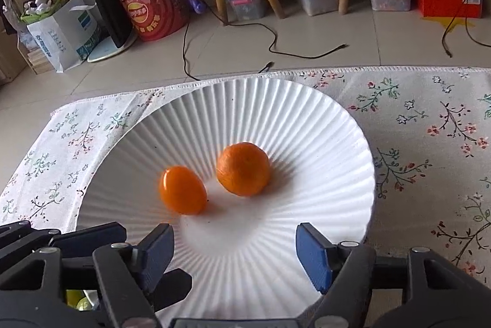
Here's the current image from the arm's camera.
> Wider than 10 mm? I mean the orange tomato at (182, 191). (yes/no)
Yes.
